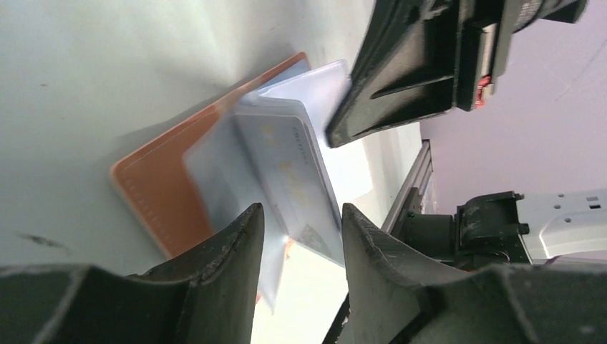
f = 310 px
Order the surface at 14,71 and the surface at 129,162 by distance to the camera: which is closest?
the surface at 14,71
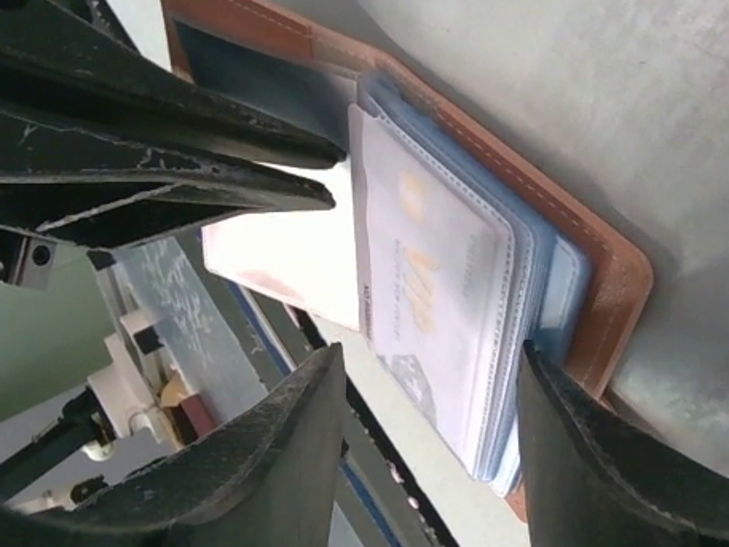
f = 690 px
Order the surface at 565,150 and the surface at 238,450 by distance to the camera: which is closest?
the surface at 238,450
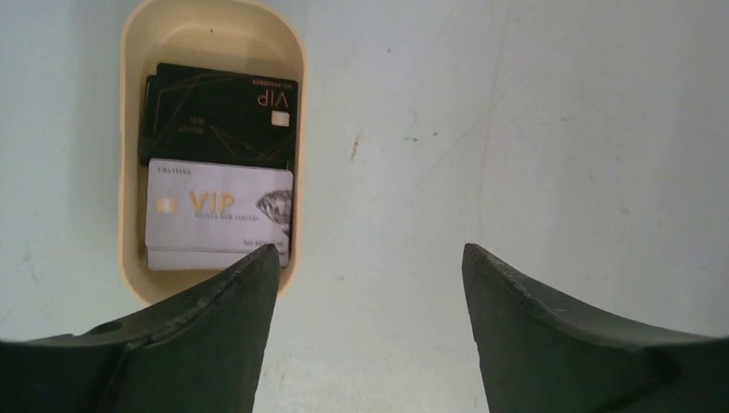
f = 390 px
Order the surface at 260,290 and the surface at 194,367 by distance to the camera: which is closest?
the surface at 194,367
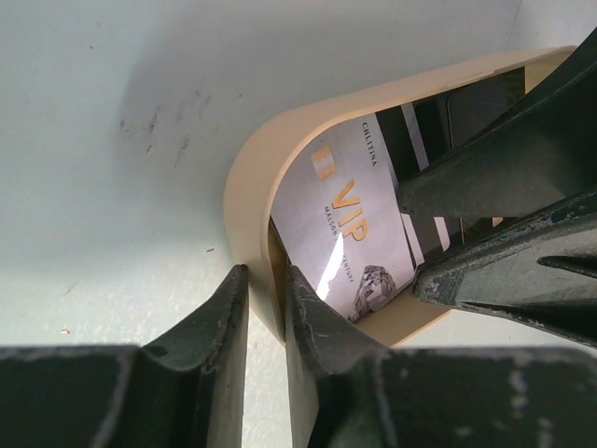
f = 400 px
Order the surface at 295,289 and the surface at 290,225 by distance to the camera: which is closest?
the surface at 295,289
